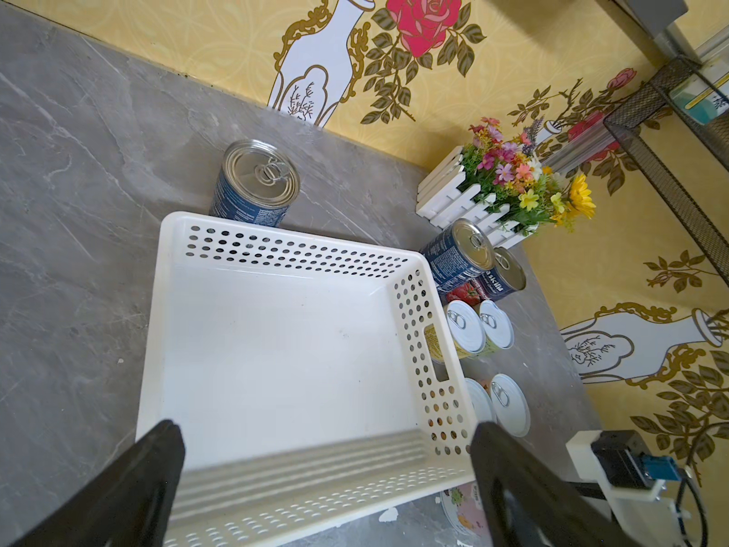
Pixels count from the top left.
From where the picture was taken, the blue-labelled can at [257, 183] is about 32.0cm away.
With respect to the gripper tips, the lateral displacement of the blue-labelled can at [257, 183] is 6.7cm left.
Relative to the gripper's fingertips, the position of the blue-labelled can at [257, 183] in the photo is higher.
